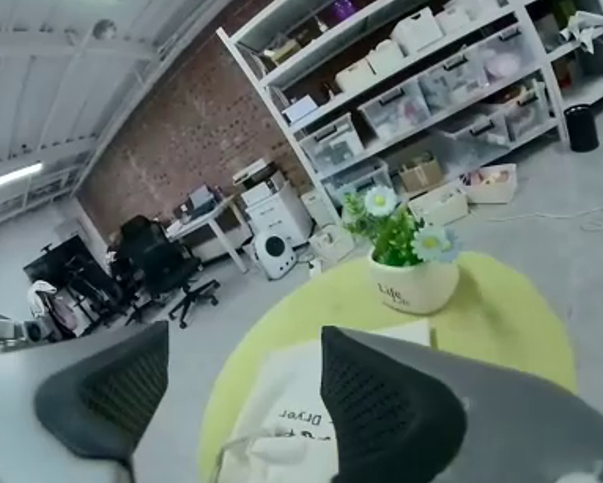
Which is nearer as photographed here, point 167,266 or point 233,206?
point 167,266

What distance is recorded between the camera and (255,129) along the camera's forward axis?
2.292 meters

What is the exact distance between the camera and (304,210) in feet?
8.202

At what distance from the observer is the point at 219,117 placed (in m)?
2.273

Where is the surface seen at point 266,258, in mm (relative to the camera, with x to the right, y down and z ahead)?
(-281, 146, 1972)

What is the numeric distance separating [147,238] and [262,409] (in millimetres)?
2421

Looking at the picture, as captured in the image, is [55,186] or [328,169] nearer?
[328,169]

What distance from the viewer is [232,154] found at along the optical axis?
2.475m

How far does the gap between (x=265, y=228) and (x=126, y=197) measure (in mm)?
2629

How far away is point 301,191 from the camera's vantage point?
253.5 cm

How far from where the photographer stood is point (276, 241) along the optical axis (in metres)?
2.034

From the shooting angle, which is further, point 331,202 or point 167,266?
point 167,266

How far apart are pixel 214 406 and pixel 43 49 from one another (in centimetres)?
241.1

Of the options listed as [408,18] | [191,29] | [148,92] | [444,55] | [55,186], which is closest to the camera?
[408,18]

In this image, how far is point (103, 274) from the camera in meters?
2.188

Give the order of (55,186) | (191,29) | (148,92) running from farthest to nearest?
(55,186) → (148,92) → (191,29)

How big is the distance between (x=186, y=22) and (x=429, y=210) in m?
2.809

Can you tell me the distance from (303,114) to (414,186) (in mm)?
1038

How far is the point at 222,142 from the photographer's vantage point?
2.416 m

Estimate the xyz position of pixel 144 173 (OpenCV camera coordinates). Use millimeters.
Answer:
(-2220, -950, 2830)

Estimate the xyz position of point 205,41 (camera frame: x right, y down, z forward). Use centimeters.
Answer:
(-90.6, -210.1, 185.7)

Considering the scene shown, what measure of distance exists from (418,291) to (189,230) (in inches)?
98.77

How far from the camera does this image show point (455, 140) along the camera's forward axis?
4.702 ft
